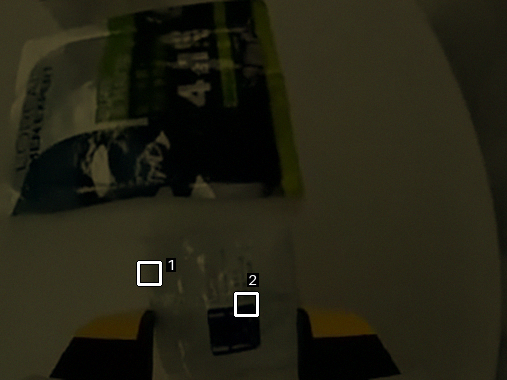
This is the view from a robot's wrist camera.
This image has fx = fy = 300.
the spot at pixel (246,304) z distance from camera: 4.9 inches.
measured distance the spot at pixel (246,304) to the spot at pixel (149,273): 1.8 inches.
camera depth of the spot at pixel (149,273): 4.9 inches.
